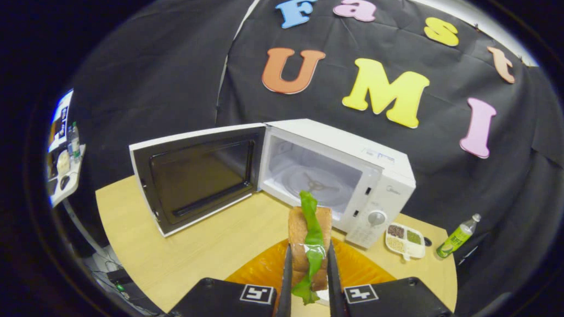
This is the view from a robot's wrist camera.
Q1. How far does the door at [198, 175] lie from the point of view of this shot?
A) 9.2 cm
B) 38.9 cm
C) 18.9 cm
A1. B

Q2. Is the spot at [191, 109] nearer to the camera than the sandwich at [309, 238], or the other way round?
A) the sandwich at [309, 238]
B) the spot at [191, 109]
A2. A

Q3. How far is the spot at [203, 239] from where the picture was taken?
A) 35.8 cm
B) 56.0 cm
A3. A

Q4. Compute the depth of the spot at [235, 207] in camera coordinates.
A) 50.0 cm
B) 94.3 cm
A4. A

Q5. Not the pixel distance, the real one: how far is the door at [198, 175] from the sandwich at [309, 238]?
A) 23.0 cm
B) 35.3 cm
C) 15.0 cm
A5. B

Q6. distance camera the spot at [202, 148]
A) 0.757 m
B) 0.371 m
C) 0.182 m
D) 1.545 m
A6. B

